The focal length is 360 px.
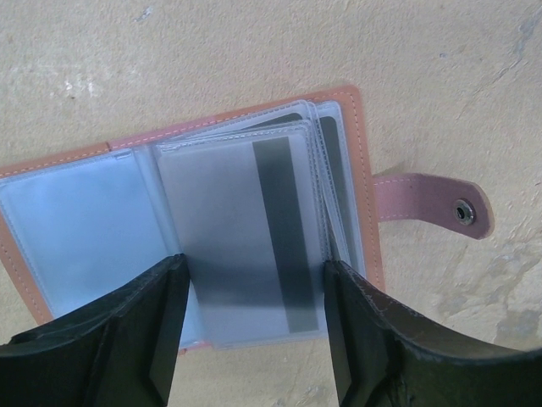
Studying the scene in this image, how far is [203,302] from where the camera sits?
154mm

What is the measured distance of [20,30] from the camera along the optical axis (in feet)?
0.429

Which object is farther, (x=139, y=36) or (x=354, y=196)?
(x=354, y=196)

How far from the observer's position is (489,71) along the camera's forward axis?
150mm

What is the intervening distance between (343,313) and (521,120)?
12.3 cm

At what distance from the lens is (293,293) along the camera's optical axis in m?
0.151

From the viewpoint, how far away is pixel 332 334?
12.5cm

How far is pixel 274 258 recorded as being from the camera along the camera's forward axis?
0.147 m

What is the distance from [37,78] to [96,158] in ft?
0.115

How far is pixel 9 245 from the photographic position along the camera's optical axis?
15.6 centimetres

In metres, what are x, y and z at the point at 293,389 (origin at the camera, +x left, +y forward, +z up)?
(-0.012, 0.196, -0.101)

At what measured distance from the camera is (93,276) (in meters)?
0.162

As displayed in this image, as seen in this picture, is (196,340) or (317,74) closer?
(317,74)

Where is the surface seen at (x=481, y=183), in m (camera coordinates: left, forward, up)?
(-0.098, 0.166, 0.009)

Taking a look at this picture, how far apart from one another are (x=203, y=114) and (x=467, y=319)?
17.0 cm

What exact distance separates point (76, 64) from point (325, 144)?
0.327 feet

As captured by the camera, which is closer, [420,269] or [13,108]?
[13,108]
